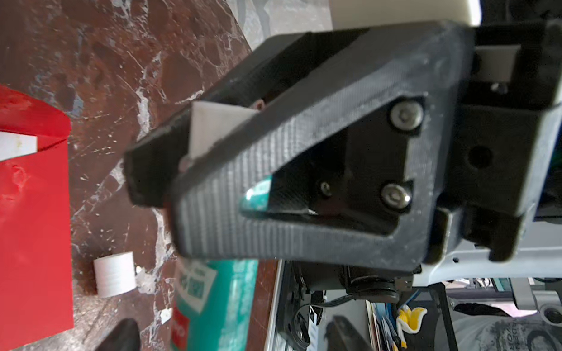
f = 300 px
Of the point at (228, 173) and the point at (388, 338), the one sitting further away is the point at (388, 338).
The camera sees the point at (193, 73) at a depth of 13 inches.
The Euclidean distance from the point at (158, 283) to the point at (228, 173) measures 8 inches.
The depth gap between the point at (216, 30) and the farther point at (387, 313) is 16 inches.
